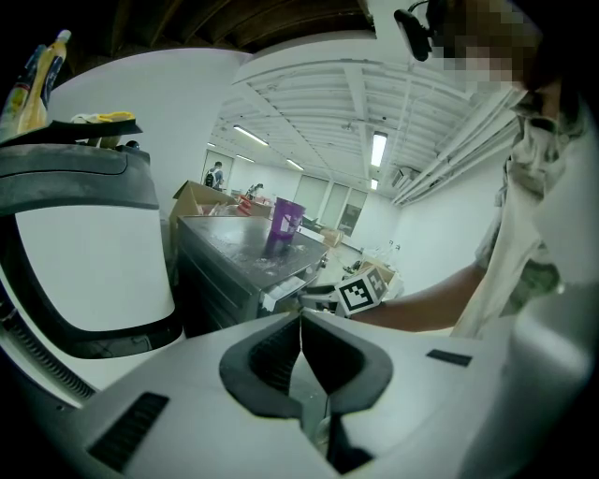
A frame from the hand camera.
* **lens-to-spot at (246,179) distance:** 5.72 m.
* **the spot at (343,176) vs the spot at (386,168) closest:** The spot at (386,168).
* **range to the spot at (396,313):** 0.22 m.
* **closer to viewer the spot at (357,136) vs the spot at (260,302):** The spot at (260,302).
